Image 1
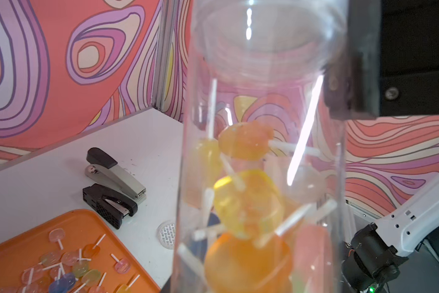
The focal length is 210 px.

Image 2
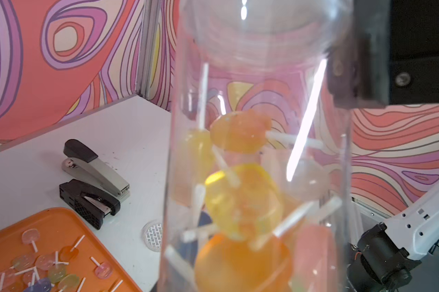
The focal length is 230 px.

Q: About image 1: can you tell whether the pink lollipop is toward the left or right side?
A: left
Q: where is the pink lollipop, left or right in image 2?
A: left
